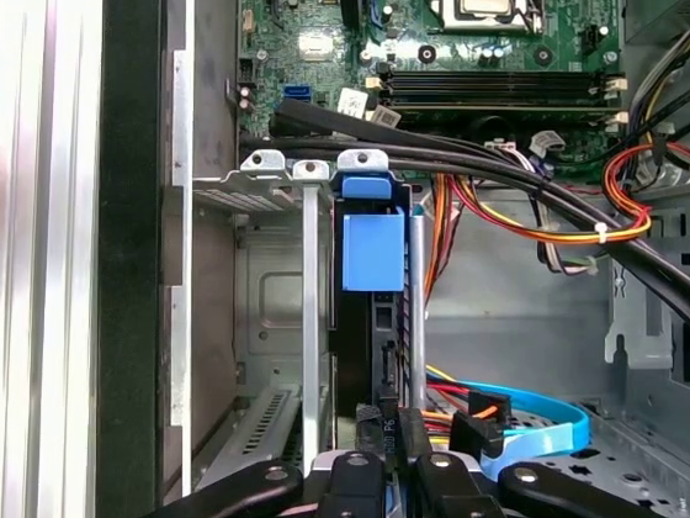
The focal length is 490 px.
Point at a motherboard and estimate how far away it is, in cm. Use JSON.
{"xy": [481, 38], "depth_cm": 31.1}
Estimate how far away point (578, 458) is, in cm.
24.6
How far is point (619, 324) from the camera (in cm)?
26.3
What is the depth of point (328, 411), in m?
0.168
